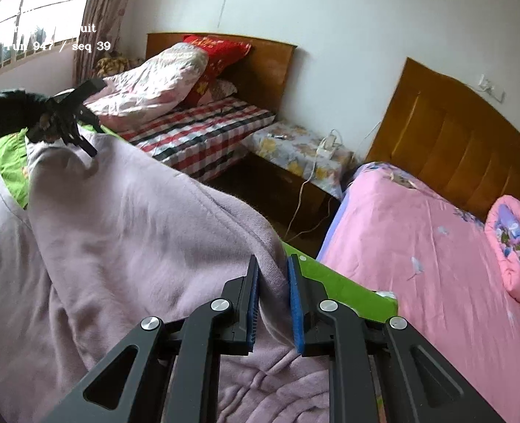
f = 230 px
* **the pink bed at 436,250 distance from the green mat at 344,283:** 50 cm
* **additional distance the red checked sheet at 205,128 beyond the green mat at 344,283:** 69 cm
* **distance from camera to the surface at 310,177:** 101 cm
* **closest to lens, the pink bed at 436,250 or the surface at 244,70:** the pink bed at 436,250
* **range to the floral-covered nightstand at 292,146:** 107 cm
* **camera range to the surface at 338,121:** 120 cm
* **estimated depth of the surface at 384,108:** 102 cm
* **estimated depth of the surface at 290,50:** 108 cm
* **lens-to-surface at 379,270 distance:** 45 cm
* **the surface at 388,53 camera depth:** 84 cm
